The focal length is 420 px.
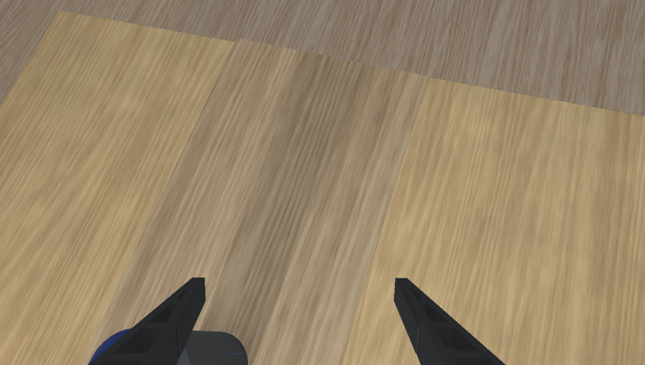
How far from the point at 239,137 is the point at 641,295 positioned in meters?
0.366

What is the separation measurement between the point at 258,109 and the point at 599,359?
35.8 centimetres

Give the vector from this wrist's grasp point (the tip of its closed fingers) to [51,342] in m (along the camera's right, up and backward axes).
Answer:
(-0.234, -0.099, -0.204)

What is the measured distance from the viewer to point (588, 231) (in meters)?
0.343

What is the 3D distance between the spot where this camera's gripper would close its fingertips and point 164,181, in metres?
0.289

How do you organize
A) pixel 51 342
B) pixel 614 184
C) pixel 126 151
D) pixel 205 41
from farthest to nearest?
pixel 205 41 → pixel 126 151 → pixel 51 342 → pixel 614 184

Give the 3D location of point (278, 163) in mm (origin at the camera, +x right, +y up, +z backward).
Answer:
(-42, 18, -405)

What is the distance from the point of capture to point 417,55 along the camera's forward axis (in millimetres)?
1162

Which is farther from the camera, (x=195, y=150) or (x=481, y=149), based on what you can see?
(x=195, y=150)

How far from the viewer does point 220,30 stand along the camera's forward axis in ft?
4.258

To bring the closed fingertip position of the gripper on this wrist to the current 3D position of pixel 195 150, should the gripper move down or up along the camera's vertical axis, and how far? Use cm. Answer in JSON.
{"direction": "up", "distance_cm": 7.7}

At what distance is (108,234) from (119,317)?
8.1cm

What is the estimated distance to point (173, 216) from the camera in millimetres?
403

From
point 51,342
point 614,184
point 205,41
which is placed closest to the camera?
point 614,184

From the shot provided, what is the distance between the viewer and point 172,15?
1350 millimetres

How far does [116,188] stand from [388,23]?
39.24 inches

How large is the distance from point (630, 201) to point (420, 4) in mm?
1023

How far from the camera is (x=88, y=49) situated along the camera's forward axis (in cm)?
49.5

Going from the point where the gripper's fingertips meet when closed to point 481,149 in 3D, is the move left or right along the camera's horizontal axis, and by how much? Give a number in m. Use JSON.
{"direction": "right", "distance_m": 0.153}

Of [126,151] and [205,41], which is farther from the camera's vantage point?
[205,41]

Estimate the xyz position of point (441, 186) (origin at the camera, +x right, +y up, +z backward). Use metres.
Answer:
(0.106, -0.004, -0.375)

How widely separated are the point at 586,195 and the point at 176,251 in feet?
1.184

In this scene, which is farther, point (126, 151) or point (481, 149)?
point (126, 151)

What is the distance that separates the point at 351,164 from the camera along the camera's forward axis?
394 millimetres

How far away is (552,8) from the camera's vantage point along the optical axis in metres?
1.149

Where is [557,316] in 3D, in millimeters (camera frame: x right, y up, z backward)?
(181, -103, -325)

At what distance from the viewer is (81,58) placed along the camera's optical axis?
19.37 inches
